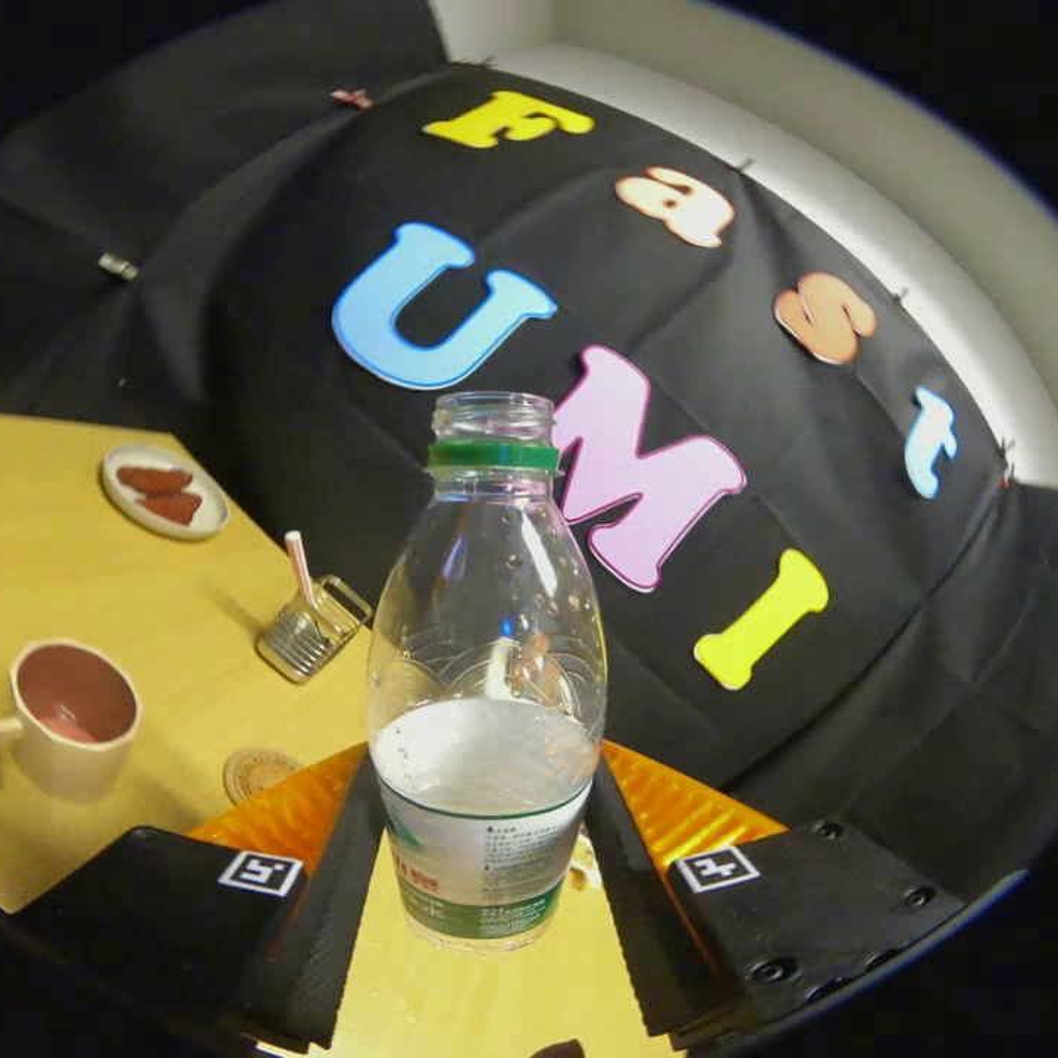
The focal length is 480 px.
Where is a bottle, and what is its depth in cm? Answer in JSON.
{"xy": [484, 710], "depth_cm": 10.0}
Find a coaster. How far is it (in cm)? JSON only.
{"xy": [256, 766], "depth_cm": 31.4}
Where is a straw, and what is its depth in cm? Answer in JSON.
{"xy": [294, 541], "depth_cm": 41.3}
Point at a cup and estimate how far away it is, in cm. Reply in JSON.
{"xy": [93, 692], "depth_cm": 19.3}
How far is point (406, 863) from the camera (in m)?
0.109
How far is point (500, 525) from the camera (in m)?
0.104
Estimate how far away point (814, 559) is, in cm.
72.8
